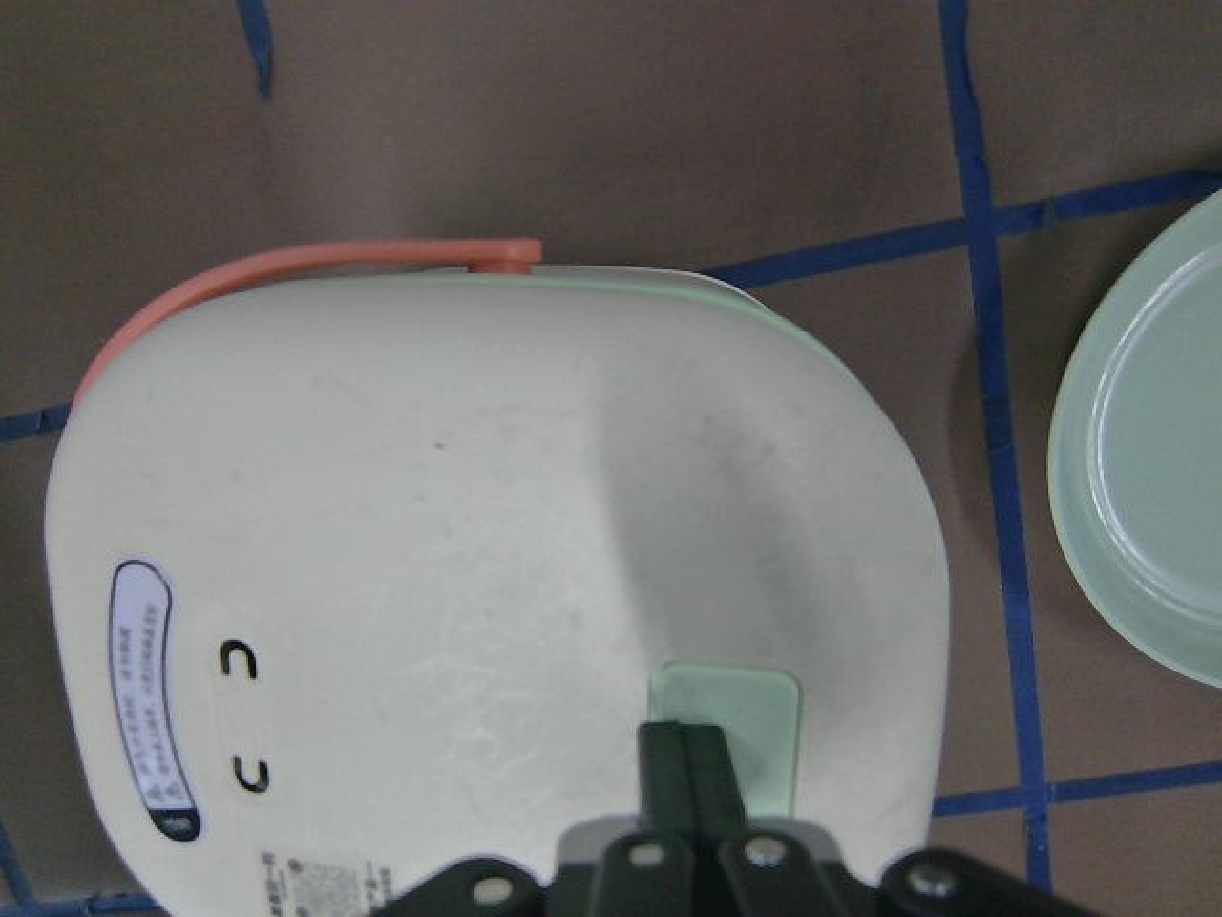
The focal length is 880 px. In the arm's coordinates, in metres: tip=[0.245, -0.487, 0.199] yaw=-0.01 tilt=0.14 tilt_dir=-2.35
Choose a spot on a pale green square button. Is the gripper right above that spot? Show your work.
Pale green square button: pixel (758, 719)
Where the gripper would land: (696, 509)
Gap right in the picture ≈ 0.015 m
Gap up in the picture ≈ 0.010 m (as if seen from straight overhead; perspective puts the point's pixel below the landing spot)
Picture right, in the arm's axes = (cos(yaw), sin(yaw)) = (cos(-0.01), sin(-0.01)) = (1.000, -0.010)
Picture up, in the arm's axes = (-sin(yaw), cos(yaw)) = (0.010, 1.000)
Move = gap right · picture right + gap up · picture up = 0.015 · (1.000, -0.010) + 0.010 · (0.010, 1.000) = (0.015, 0.010) m
Target = tip + move = (0.245, -0.487) + (0.015, 0.010) = (0.260, -0.477) m
Length of the move = √(0.015² + 0.010²) = 0.018 m
Lined up (within 0.02 m)? 0.018 < 0.02, so yes
